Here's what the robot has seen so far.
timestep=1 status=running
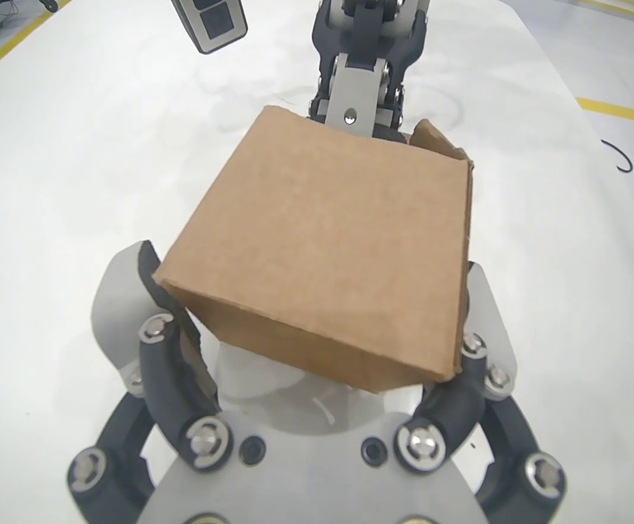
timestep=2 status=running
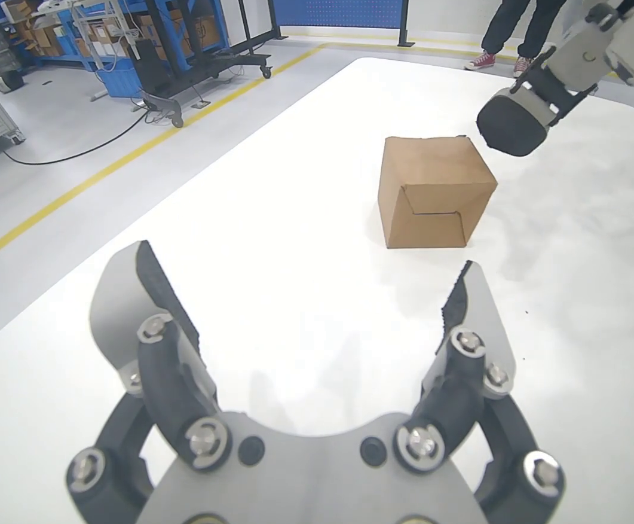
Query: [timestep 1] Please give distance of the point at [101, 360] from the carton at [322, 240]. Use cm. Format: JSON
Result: {"estimate_cm": 13.2}
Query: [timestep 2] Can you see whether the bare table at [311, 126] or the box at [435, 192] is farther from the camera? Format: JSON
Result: {"estimate": "bare table"}
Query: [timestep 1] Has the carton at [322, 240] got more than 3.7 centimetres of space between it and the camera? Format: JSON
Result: {"estimate": true}
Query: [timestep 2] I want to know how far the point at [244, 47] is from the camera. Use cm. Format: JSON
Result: {"estimate_cm": 285.2}
